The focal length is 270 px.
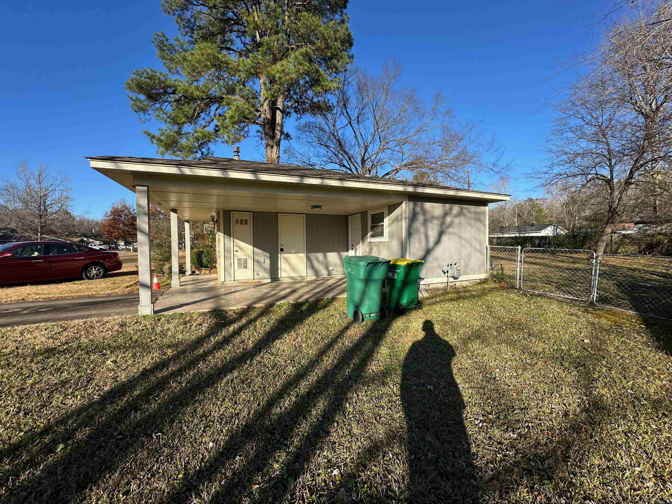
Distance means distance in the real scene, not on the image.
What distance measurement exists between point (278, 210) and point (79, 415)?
6.48 m

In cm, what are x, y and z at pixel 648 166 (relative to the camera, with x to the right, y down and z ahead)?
(1355, -371, 1187)

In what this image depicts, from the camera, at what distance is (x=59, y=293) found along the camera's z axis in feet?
21.7

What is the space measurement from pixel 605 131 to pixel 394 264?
1367cm

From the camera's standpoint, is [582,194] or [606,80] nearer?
[606,80]

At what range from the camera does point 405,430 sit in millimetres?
2143

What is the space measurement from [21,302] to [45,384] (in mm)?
4906

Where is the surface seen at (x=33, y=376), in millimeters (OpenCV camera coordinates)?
(-3092, 1272, 2805)

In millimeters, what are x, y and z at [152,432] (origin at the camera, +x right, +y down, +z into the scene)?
(-1406, 1381, 2100)

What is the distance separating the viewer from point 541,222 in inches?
1758

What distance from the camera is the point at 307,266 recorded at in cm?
891

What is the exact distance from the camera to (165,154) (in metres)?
11.2

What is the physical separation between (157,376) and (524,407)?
360 centimetres

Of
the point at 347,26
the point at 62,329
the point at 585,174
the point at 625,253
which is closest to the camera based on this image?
the point at 62,329

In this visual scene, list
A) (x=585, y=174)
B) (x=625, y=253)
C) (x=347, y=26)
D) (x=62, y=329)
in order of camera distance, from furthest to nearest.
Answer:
(x=625, y=253) > (x=585, y=174) > (x=347, y=26) > (x=62, y=329)

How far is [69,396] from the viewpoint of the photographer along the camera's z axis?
2.52m

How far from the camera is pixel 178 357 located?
336cm

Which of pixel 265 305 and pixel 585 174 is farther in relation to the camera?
pixel 585 174

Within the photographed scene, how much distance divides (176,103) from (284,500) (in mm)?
13841

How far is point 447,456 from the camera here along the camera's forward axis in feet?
6.24

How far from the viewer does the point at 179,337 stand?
3.94 metres

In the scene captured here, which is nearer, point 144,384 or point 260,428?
point 260,428

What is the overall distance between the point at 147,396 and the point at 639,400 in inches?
178
